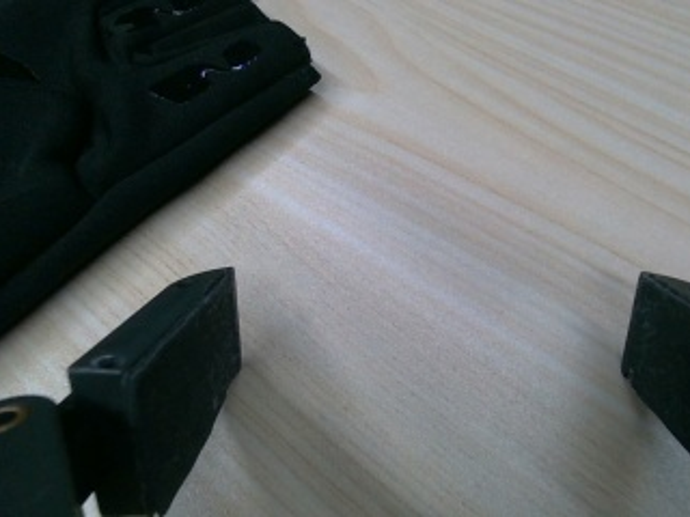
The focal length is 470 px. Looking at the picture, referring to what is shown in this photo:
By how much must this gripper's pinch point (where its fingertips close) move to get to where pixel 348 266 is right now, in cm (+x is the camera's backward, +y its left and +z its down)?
(-0.3, 1.8, -0.5)

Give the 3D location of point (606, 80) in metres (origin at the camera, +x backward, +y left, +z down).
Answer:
(-0.138, -0.081, -0.055)

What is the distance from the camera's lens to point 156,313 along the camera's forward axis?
0.072 metres

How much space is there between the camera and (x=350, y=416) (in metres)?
0.098

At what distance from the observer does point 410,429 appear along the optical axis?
0.095 m

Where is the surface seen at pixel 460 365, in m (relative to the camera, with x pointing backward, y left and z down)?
(-0.101, -0.025, 0.023)

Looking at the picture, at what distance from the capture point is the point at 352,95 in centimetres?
14.2

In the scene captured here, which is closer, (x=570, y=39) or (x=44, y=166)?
(x=44, y=166)

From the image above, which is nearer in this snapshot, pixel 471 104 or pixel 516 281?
pixel 516 281

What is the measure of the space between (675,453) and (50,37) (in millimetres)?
192

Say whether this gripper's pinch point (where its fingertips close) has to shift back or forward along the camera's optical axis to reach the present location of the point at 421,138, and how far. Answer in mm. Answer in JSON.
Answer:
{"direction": "forward", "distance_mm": 21}

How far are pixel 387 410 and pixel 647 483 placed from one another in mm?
53

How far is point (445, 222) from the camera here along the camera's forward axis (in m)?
0.118

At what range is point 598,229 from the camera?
0.373 ft

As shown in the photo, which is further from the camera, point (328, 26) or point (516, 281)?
point (328, 26)

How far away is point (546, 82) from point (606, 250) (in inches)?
2.36

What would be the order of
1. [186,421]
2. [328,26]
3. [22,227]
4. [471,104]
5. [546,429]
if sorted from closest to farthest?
[186,421]
[546,429]
[22,227]
[471,104]
[328,26]

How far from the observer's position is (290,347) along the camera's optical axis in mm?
106

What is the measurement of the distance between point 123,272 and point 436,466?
0.279 ft

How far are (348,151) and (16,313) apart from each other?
0.089 metres

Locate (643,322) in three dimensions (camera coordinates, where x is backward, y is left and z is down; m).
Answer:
(-0.078, -0.053, 0.011)

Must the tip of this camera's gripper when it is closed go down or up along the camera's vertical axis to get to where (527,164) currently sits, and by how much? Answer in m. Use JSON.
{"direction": "up", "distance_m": 0.032}

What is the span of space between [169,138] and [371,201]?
0.056 metres

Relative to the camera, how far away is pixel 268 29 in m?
0.142

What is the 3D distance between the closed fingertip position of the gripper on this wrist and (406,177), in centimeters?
3.2

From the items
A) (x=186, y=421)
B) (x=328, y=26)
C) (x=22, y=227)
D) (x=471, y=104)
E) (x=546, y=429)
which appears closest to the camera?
(x=186, y=421)

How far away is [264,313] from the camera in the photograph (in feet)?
0.362
